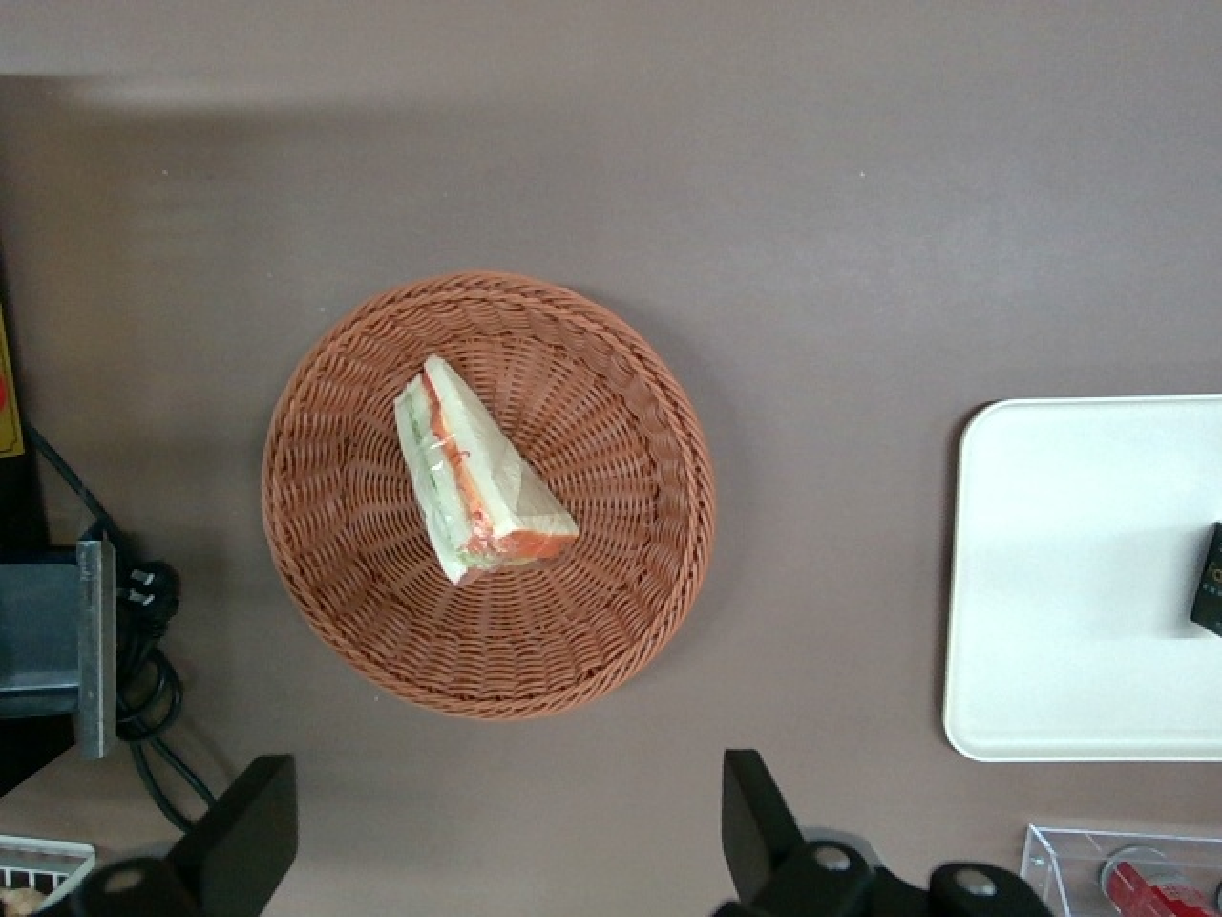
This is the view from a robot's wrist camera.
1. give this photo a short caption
tabletop seen from a robot gripper
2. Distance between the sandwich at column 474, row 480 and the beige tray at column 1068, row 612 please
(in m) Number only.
0.422
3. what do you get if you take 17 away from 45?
45 minus 17 is 28.
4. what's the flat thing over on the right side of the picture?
it's a white tray with rounded corners.
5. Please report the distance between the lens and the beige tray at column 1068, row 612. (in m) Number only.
0.519
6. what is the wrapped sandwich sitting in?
the sandwich is in a round woven basket.
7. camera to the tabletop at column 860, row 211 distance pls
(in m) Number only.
0.481
